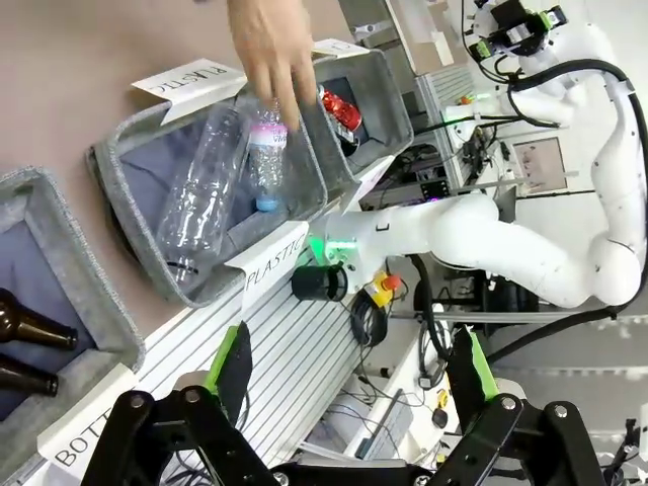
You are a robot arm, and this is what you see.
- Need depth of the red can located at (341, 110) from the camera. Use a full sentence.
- From the viewpoint of this photo, the red can located at (341, 110) is 677 millimetres away.
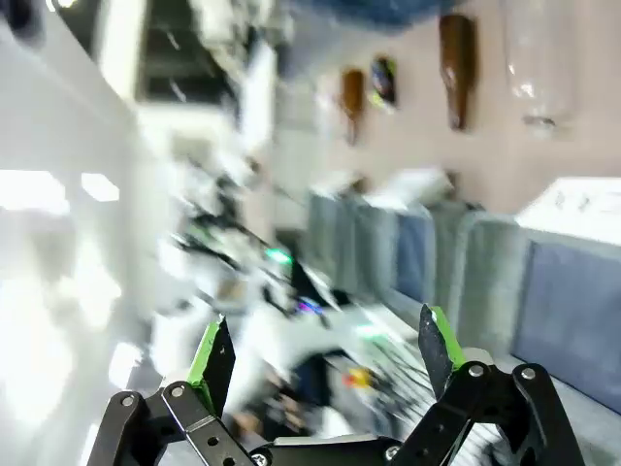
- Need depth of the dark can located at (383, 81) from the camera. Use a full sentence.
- From the viewpoint of this photo, the dark can located at (383, 81) is 680 millimetres away.
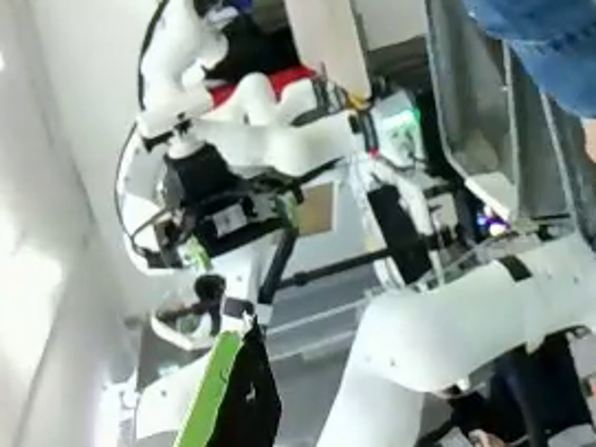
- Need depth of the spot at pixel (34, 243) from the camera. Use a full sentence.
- From the viewpoint of this photo, the spot at pixel (34, 243) is 4304 millimetres away.
